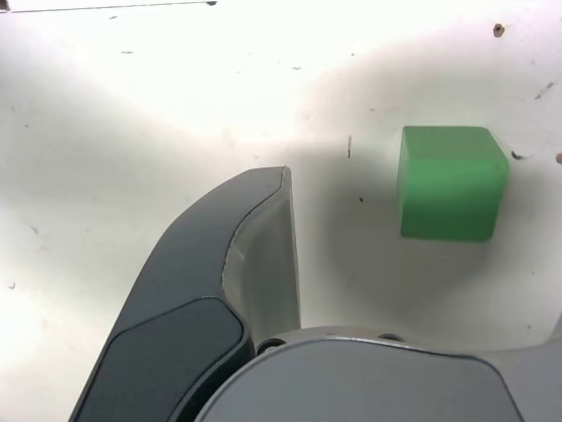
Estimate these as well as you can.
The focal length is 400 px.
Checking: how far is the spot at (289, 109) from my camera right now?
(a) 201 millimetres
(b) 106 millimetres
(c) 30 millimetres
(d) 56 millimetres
a

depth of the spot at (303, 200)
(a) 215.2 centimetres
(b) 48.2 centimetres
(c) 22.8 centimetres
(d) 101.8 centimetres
c

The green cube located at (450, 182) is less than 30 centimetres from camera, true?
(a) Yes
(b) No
a

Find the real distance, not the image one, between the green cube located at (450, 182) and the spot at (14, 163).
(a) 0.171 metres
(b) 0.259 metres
b

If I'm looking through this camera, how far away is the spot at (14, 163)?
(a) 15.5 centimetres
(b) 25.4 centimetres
b

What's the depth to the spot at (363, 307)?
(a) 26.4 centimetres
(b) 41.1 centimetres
a

